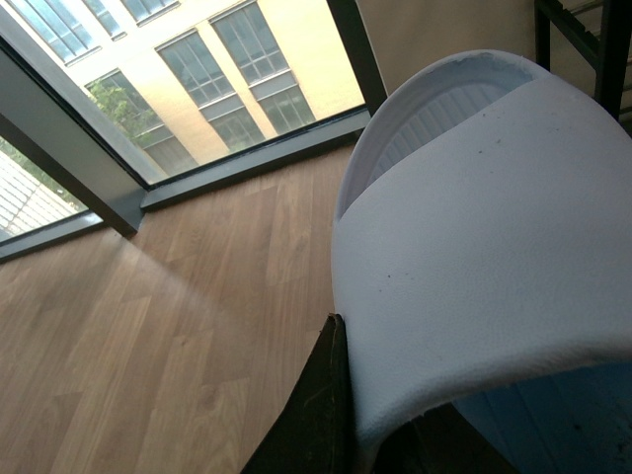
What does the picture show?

A pale, open-toed slipper is seen close up between dark gripper fingers, above a wood-look floor beside large windows.

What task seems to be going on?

A gripper seems to be picking up or moving a slipper.

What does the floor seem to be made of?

It seems to be made of wood or wood-look planks.

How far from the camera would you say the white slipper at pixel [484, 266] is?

roughly 6.6 cm

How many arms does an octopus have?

An octopus has eight arms.

